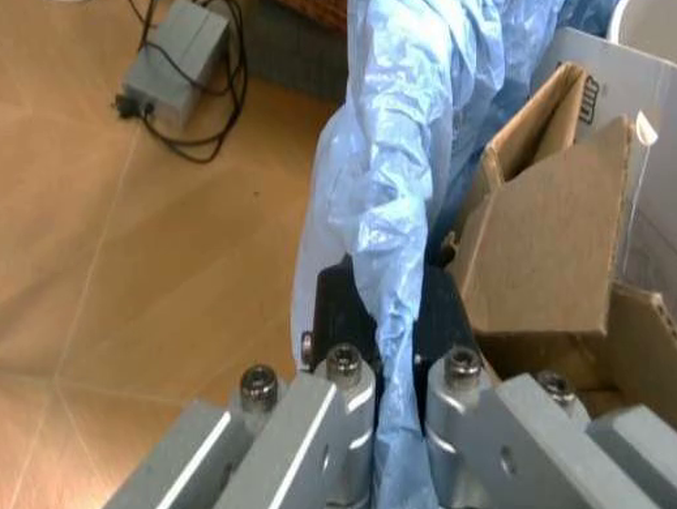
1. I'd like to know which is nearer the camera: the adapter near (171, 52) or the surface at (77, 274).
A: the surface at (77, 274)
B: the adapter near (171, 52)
A
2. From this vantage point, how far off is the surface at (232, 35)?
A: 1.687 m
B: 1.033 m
B
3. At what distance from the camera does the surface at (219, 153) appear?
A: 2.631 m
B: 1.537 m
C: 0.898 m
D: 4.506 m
C
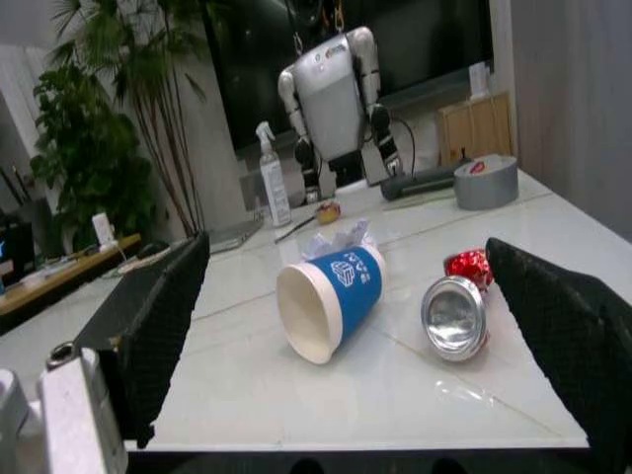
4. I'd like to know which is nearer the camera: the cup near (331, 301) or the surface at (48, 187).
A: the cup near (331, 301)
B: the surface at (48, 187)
A
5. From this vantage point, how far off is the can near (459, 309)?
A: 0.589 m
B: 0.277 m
B
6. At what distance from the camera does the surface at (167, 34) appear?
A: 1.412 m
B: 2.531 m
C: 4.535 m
B
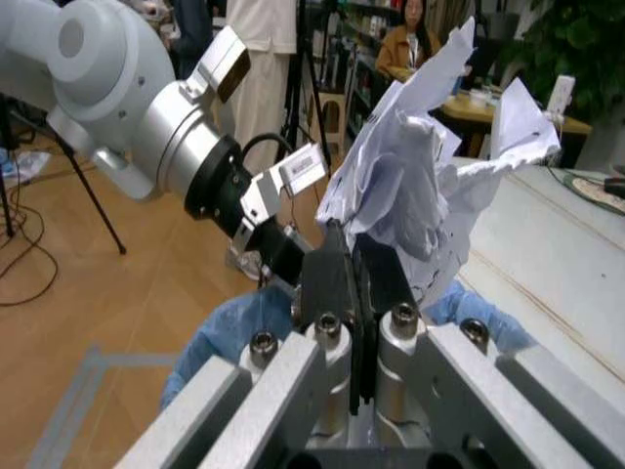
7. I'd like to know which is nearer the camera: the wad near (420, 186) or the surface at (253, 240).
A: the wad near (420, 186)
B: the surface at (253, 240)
A
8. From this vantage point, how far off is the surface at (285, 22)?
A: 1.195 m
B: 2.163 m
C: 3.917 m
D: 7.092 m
A
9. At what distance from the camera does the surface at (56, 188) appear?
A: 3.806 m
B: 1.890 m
B
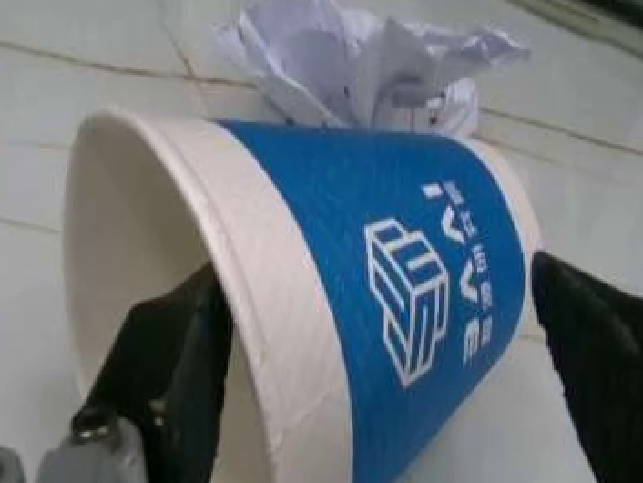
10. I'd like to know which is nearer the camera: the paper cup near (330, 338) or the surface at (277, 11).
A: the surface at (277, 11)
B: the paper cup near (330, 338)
B
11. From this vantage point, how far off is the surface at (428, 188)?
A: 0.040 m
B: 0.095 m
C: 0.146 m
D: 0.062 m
C
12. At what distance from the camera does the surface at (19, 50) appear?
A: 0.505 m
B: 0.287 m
B
